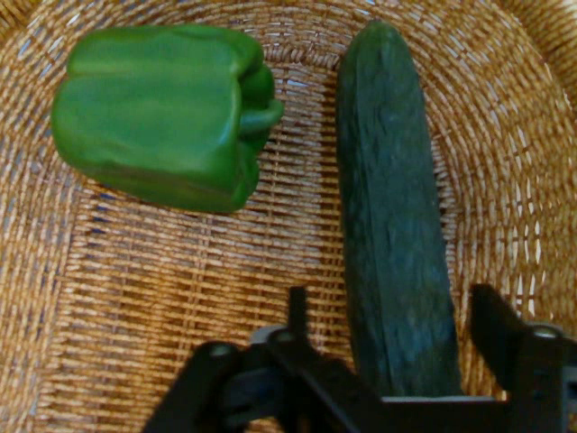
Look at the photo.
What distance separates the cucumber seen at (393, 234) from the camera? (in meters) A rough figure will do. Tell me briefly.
The z-distance from the camera to the cucumber seen at (393, 234) is 0.20 m.
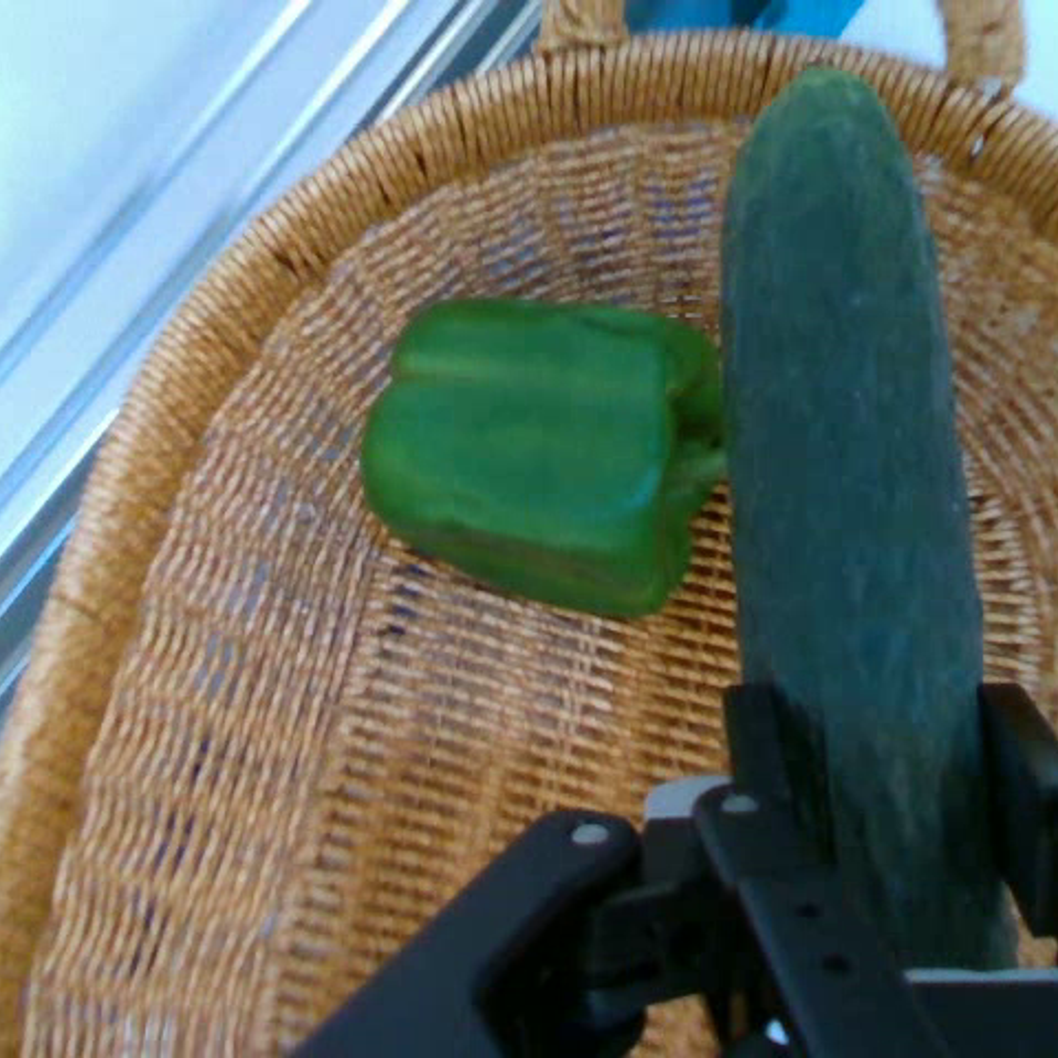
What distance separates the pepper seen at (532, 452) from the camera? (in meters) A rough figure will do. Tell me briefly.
The z-distance from the camera to the pepper seen at (532, 452) is 0.30 m.
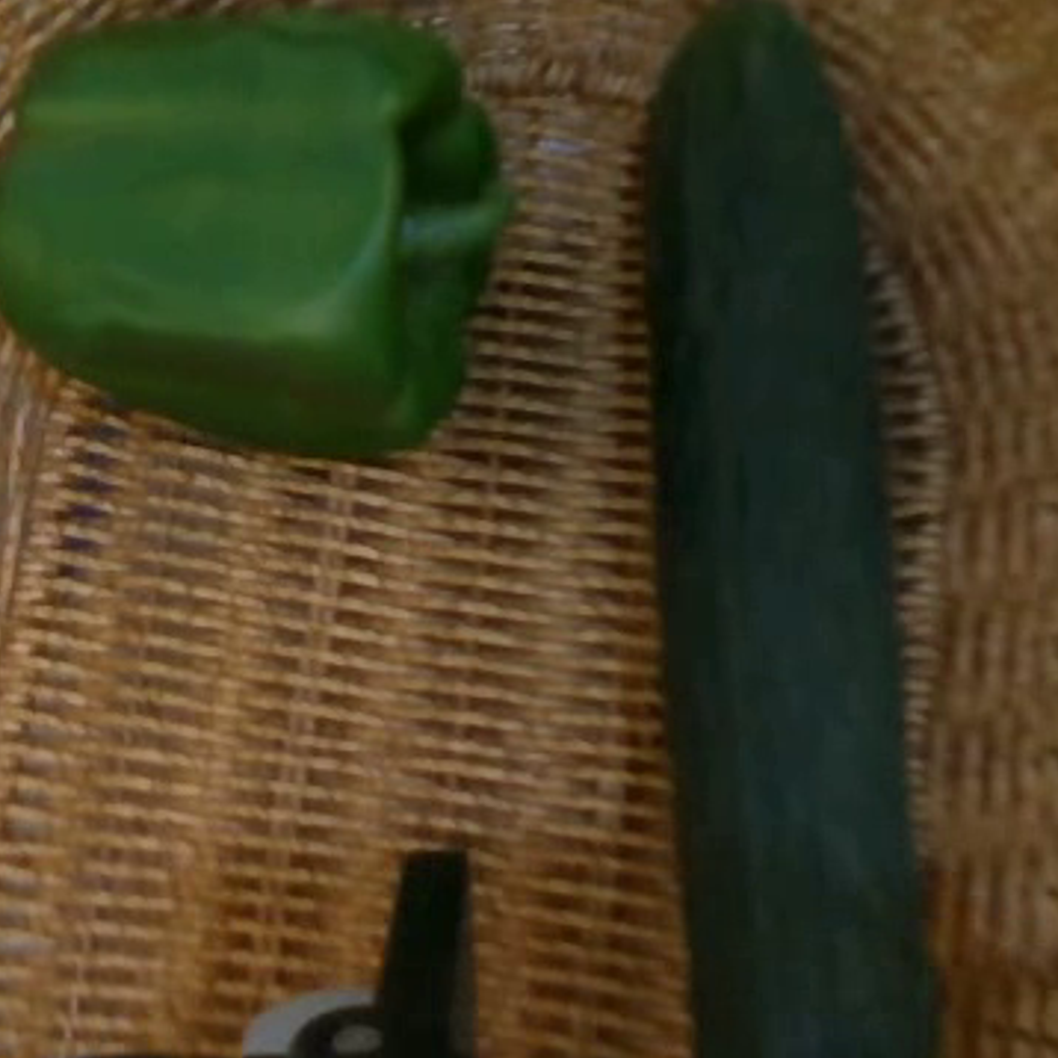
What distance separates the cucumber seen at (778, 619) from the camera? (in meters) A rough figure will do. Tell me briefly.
The z-distance from the camera to the cucumber seen at (778, 619) is 0.27 m.
